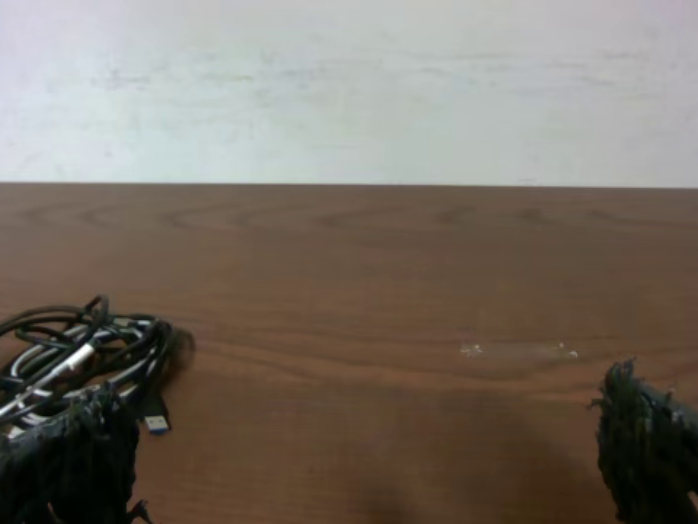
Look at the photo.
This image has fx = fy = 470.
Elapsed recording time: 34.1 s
<question>How much farther from the camera is the spot at (445, 264) than the coil seen at (47, 366), in centimetres? Number only.</question>
<answer>13.5</answer>
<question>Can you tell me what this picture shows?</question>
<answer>A bundle of black and grey cables lies on a brown wooden surface in front of a pale wall, with two rough black gripper fingers at the bottom edges.</answer>
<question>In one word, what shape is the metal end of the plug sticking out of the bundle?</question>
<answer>Rectangular</answer>
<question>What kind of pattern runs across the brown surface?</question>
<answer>Wood grain</answer>
<question>Is the blue-tipped plug seen at (157, 424) farther from the camera than the spot at (383, 211), or is it the other way around?</question>
<answer>spot at (383, 211)</answer>
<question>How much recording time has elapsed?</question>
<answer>The elapsed recording time is 34.1 seconds.</answer>
